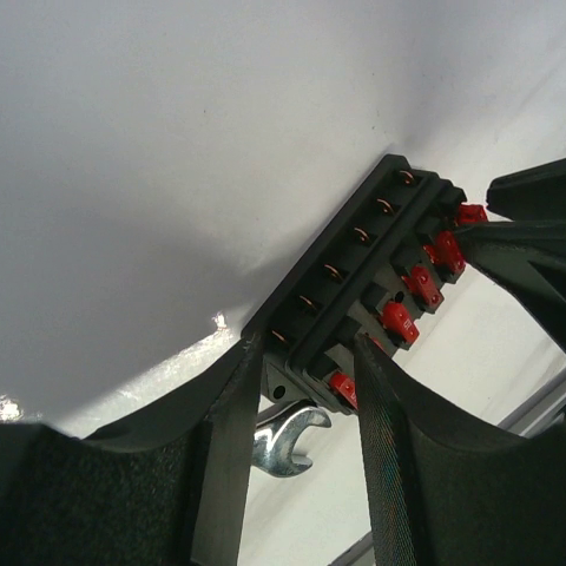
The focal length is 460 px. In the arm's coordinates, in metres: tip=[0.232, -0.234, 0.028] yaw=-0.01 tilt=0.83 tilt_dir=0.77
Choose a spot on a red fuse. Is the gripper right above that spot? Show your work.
Red fuse: pixel (395, 317)
Going straight down, the gripper lands at: (289, 340)
Offset right in the image ~ 0.031 m
Offset up in the image ~ 0.006 m
Image right, in the arm's axes = (cos(yaw), sin(yaw)) = (cos(-0.01), sin(-0.01)) = (1.000, -0.010)
Image up, in the arm's axes = (-sin(yaw), cos(yaw)) = (0.010, 1.000)
Move = offset right * image right + offset up * image up = 0.031 * (1.000, -0.010) + 0.006 * (0.010, 1.000) = (0.031, 0.006) m
Target = tip + move = (0.232, -0.234) + (0.031, 0.006) = (0.263, -0.228) m
Distance to move = sqrt(0.031**2 + 0.006**2) = 0.032 m
Lined up (within 0.02 m)? 0.032 >= 0.02, so no
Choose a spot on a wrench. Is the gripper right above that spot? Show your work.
Wrench: pixel (282, 423)
Going straight down, the gripper lands at: (289, 340)
Offset right in the image ~ 0.006 m
Offset up in the image ~ -0.042 m
Image right, in the arm's axes = (cos(yaw), sin(yaw)) = (cos(-0.01), sin(-0.01)) = (1.000, -0.010)
Image up, in the arm's axes = (-sin(yaw), cos(yaw)) = (0.010, 1.000)
Move = offset right * image right + offset up * image up = 0.006 * (1.000, -0.010) + (-0.042) * (0.010, 1.000) = (0.006, -0.042) m
Target = tip + move = (0.232, -0.234) + (0.006, -0.042) = (0.238, -0.276) m
Distance to move = sqrt(0.006**2 + (-0.042)**2) = 0.042 m
Lined up (within 0.02 m)? 0.042 >= 0.02, so no
